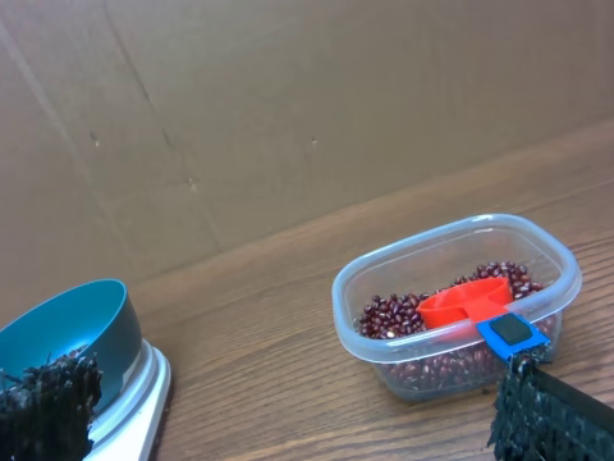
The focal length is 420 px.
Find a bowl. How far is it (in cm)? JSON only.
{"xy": [87, 318], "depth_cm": 44.1}
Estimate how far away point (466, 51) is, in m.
0.537
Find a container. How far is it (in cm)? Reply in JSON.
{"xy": [430, 364], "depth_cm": 25.7}
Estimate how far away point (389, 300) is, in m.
0.342
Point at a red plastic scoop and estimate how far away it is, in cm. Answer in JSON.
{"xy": [473, 301], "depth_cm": 26.7}
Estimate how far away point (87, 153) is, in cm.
59.0
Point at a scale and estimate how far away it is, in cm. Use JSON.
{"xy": [123, 429], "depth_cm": 34.0}
